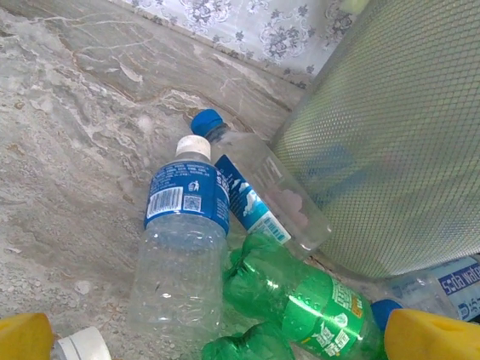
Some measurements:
1. In a photo editor, should I drag the blue-capped bottle at (271, 204) left or right to bring it horizontally closer to the Pocari bottle at (176, 297)?
A) left
B) right
A)
2. If the photo were cut along a vertical line running between the Pocari bottle at (176, 297) and the blue-capped bottle at (271, 204), which piece would hold the blue-capped bottle at (271, 204), the left or right one?
A) right
B) left
A)
